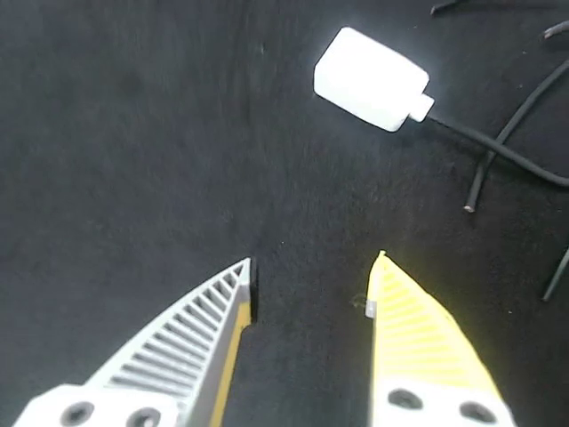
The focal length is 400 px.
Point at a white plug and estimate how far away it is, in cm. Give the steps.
Location: (362, 76)
Edge pixels: (323, 54), (427, 113)
Size in the image = √((427 − 323)² + (113 − 54)²) = 120 px
Real size ≈ 5.6 cm
Depth = focal length × real size / size in the image = 400 × 5.6 / 120 = 18.7 cm
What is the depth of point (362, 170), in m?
0.200
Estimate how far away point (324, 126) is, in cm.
20.7
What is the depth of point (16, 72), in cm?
22.4
